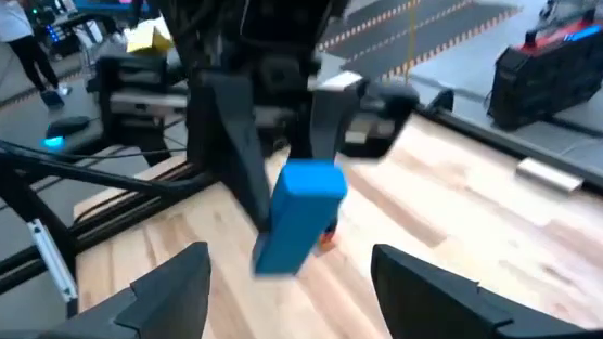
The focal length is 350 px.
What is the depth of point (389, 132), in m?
0.231
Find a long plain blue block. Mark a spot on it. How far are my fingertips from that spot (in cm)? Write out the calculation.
Where the fingertips would meet: at (297, 257), depth ≈ 10.9 cm
Long plain blue block: at (310, 193), depth ≈ 13.5 cm
Forward = object depth - fingertip depth = 13.5 - 10.9 = 2.6 cm
Right of the fingertips ≈ 0.8 cm
Down from the fingertips ≈ -2.0 cm
Distance = sqrt(forward^2 + right^2 + down^2) = sqrt(2.6^2 + 0.8^2 + (-2.0)^2) = 3.4 cm
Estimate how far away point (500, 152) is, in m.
0.587
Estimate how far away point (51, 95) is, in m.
1.223
